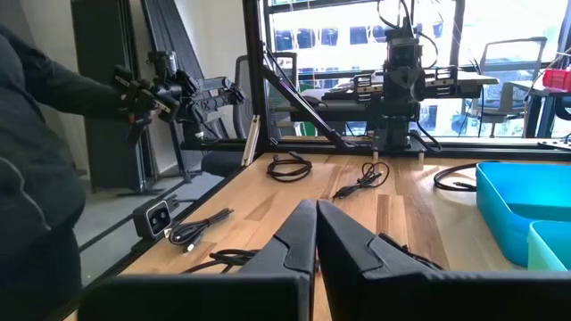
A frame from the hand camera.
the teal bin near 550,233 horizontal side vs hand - right
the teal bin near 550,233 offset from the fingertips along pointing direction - 17 cm
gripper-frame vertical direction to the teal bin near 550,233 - down
